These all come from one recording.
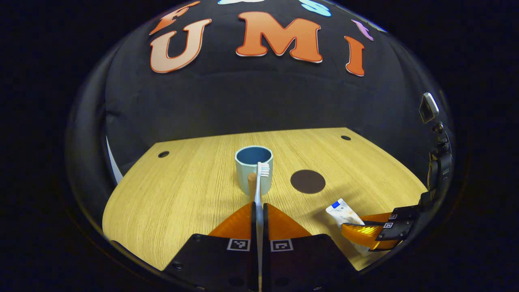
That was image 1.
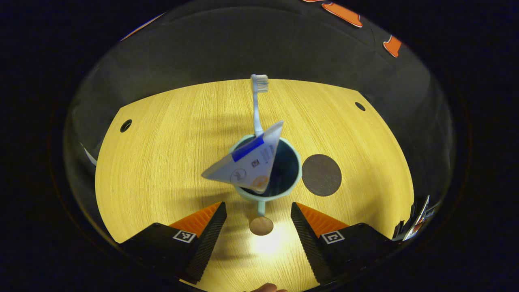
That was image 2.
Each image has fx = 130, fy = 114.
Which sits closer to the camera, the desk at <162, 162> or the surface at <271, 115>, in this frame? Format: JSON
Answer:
{"result": "desk at <162, 162>"}
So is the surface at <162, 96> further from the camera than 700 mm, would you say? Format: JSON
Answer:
{"result": false}
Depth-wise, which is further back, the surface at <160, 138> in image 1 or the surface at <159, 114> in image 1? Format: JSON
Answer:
{"result": "surface at <160, 138> in image 1"}
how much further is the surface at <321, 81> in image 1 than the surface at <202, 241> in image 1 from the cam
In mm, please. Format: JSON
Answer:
{"result_mm": 432}
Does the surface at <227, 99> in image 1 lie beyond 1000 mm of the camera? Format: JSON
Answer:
{"result": false}
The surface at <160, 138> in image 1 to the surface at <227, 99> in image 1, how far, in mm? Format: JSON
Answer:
{"result_mm": 451}
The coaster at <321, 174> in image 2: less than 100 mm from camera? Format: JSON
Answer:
{"result": false}
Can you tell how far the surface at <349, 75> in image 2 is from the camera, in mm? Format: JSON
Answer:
{"result_mm": 367}
